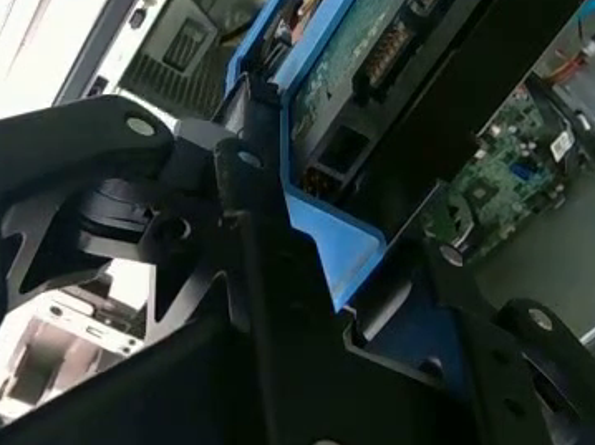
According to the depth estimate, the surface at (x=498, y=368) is 9 cm from the camera.
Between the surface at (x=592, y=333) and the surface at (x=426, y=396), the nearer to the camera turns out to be the surface at (x=426, y=396).
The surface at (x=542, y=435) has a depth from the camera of 9 cm.
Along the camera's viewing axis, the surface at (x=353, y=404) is 7 cm out.
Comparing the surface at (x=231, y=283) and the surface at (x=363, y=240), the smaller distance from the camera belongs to the surface at (x=231, y=283).
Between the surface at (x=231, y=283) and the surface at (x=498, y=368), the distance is 4 cm.
